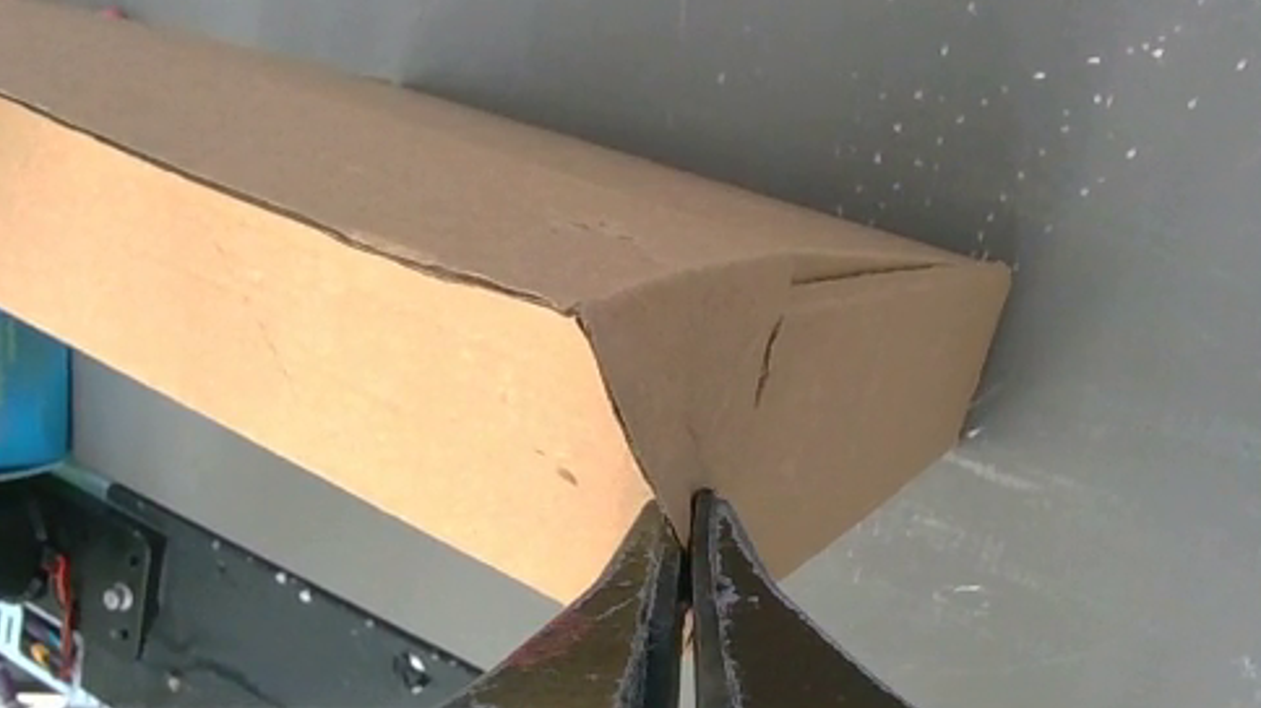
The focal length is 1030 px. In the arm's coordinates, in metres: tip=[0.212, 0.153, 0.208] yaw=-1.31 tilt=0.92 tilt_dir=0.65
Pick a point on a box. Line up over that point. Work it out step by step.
Box: at (517, 331)
Where the gripper would land: (930, 435)
Error right in the picture ≈ -0.027 m
Error up in the picture ≈ 0.026 m
Picture right, in the arm's axes = (cos(yaw), sin(yaw)) = (cos(-1.31), sin(-1.31)) = (0.258, -0.966)
Picture up, in the arm's axes = (-sin(yaw), cos(yaw)) = (0.966, 0.258)
Move = error right × picture right + error up × picture up = -0.027 × (0.258, -0.966) + 0.026 × (0.966, 0.258) = (0.018, 0.033) m
Target = tip + move = (0.212, 0.153) + (0.018, 0.033) = (0.230, 0.186) m
Length of the move = √(0.018² + 0.033²) = 0.038 m
Lined up already (within 0.02 m)? 0.038 ≥ 0.02, so no
